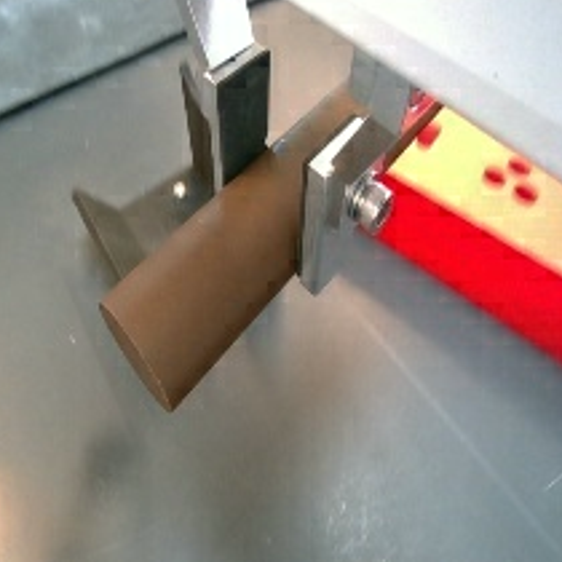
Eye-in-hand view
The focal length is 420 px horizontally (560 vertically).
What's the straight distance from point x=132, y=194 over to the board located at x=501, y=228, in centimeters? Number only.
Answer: 27.8
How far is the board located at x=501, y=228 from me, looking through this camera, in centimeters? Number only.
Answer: 26.2
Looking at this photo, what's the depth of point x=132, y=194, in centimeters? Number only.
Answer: 35.1
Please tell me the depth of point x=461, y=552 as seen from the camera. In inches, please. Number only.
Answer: 8.5
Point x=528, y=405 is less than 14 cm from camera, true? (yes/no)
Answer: No
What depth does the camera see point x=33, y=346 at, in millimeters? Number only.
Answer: 276
